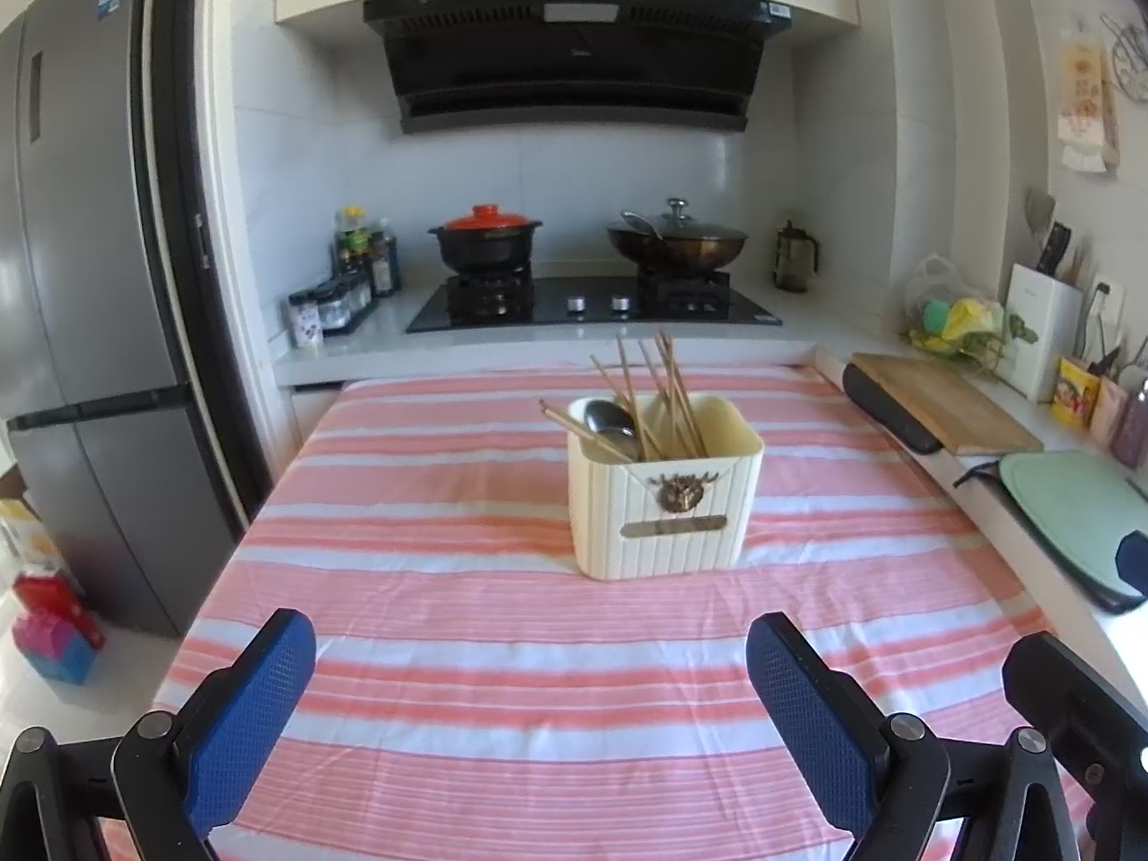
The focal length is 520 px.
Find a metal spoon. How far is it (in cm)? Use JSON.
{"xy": [604, 417], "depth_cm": 49.6}
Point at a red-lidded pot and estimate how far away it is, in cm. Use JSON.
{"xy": [488, 240], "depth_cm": 100.1}
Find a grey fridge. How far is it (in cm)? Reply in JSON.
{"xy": [120, 361], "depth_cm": 80.6}
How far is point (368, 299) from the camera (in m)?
1.157
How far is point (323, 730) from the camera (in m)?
0.332
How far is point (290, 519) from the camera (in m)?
0.556
